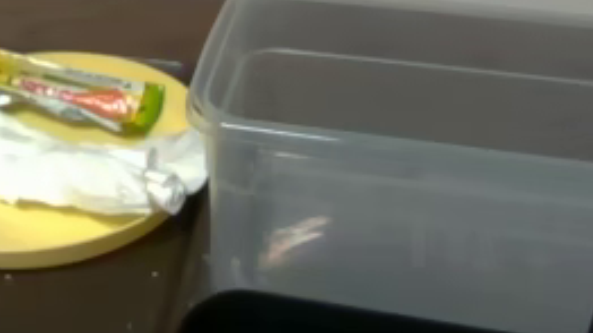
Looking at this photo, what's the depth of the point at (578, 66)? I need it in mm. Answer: 370 millimetres
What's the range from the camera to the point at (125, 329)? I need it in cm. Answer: 31.1 centimetres
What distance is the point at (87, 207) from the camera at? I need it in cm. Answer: 33.9 centimetres
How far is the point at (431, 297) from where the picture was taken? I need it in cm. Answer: 31.4 centimetres
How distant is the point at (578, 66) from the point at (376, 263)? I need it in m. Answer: 0.152 metres
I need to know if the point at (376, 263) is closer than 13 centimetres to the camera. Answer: no
